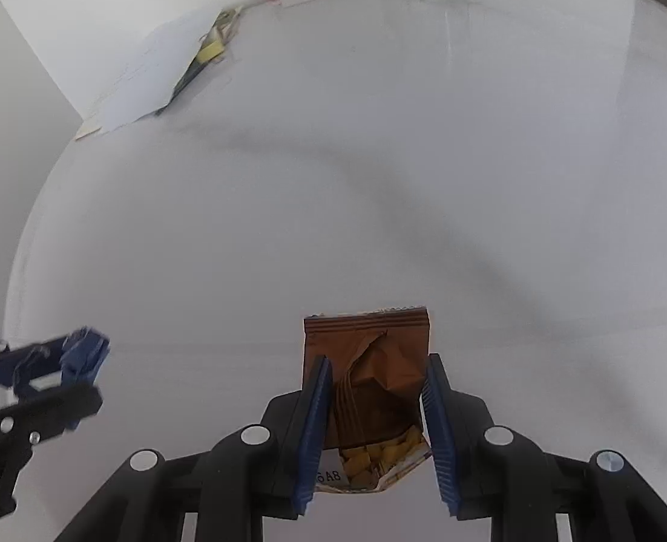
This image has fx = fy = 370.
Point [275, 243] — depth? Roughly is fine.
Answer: about 29 cm
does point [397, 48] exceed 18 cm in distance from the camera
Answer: yes
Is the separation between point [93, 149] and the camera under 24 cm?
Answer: no
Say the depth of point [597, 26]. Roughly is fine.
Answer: about 34 cm
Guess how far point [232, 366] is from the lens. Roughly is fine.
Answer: about 24 cm
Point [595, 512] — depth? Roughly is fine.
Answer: about 5 cm
